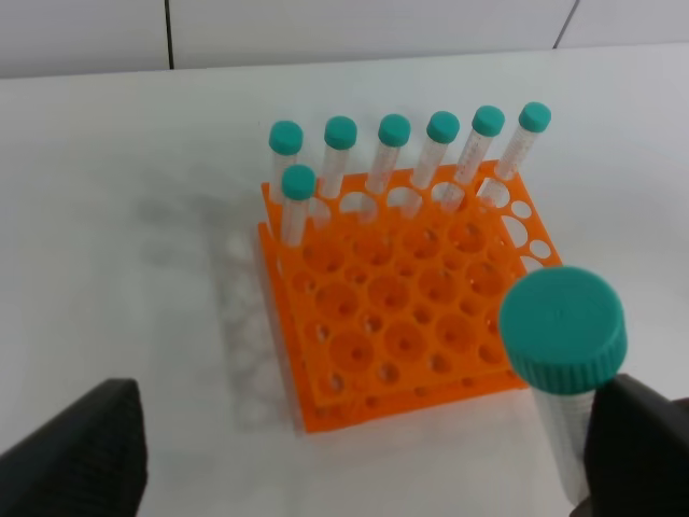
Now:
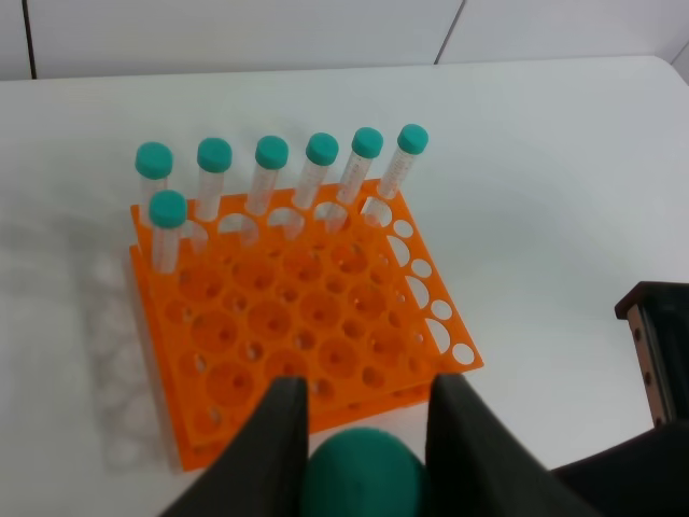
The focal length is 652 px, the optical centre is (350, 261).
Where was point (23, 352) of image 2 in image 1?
[165, 317]
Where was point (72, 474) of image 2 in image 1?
[207, 429]
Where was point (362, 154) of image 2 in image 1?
[482, 132]
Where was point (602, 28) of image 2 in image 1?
out of view
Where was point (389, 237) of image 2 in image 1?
[505, 218]
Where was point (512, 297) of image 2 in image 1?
[636, 283]
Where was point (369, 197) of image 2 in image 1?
[487, 178]
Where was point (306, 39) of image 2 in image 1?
[424, 24]
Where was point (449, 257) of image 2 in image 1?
[567, 241]
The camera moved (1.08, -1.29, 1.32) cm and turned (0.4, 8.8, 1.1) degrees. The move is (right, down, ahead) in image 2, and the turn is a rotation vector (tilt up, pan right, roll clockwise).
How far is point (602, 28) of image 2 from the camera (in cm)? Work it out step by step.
Same point in image 1: out of view, so can't triangulate
Depth: about 81.2 cm
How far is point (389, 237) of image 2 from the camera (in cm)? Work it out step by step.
Same point in image 1: (505, 218)
Lens distortion: small
Without the rotation = (505, 218) rotated by (-0.4, -8.8, -1.1) degrees = (401, 222)
Shift in y = 222 - 237 = -15 px
Pixels from centre = 222 - 261 = -39 px
Depth = (focal length * move down - pixels from centre * move ahead) / shift = (652 * (-1.29) - (-39) * 1.32) / (-15) = (-841.08 - (-51.48)) / (-15) = -789.6 / (-15) = 52.6 cm
